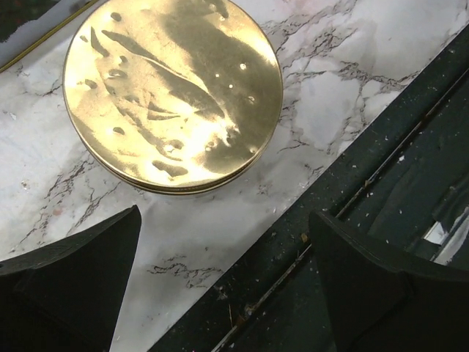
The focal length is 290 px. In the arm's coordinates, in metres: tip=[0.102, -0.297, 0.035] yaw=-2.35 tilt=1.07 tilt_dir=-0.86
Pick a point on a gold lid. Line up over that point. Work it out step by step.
Gold lid: pixel (173, 89)
Where the gripper would land: (219, 218)
Gap right in the image ≈ -0.024 m
Gap up in the image ≈ 0.043 m
Image right, in the arm's axes = (cos(yaw), sin(yaw)) = (cos(-2.35), sin(-2.35)) = (-0.703, -0.711)
Image up, in the arm's axes = (-sin(yaw), cos(yaw)) = (0.711, -0.703)
Move = gap right * image right + gap up * image up = -0.024 * (-0.703, -0.711) + 0.043 * (0.711, -0.703) = (0.047, -0.013) m
Target = tip + move = (0.102, -0.297) + (0.047, -0.013) = (0.149, -0.310) m
Length of the move = sqrt(0.047^2 + (-0.013)^2) = 0.049 m
Already lined up (within 0.02 m)? 0.049 >= 0.02, so no
